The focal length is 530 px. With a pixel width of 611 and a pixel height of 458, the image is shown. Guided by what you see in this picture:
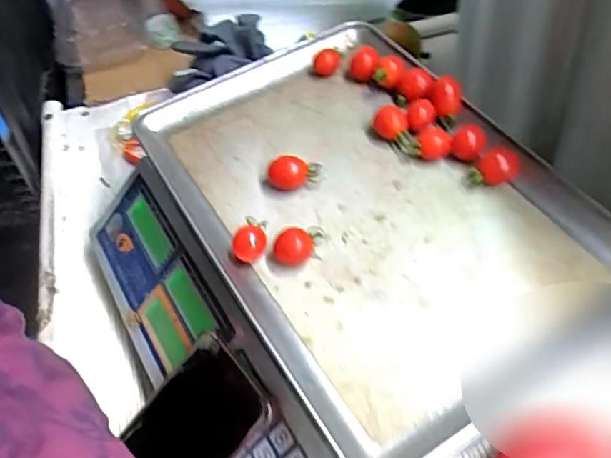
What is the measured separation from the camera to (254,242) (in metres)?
0.34

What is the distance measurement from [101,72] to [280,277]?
19.28 inches

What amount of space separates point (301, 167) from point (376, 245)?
0.255 feet

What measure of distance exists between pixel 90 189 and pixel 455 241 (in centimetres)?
39.5

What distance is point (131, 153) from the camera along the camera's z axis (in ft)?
1.94

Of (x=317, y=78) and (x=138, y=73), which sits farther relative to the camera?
(x=138, y=73)

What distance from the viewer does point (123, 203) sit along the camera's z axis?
1.516 ft

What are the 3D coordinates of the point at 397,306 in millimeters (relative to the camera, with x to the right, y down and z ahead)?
(58, 49, 332)

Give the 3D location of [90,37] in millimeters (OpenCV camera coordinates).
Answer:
(-273, -243, 677)

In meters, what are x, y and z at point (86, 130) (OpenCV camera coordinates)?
(-0.259, -0.117, 0.629)

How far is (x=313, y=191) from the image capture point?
0.39 m

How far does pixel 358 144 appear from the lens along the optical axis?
416 millimetres

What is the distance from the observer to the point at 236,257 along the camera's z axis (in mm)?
354

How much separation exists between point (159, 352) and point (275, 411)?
0.12m

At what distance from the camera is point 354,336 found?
32.2 cm

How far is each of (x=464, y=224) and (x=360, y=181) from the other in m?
0.08

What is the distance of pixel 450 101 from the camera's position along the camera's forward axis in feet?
1.37

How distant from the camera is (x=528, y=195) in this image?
1.250 feet

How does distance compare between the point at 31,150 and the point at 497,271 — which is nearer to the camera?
the point at 497,271

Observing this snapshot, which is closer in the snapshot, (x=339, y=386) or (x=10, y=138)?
(x=339, y=386)

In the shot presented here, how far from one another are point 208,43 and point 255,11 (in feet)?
0.25

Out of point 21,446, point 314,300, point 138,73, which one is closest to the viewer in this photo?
point 21,446

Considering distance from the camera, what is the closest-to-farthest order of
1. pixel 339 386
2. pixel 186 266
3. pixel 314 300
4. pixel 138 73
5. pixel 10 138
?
pixel 339 386, pixel 314 300, pixel 186 266, pixel 10 138, pixel 138 73
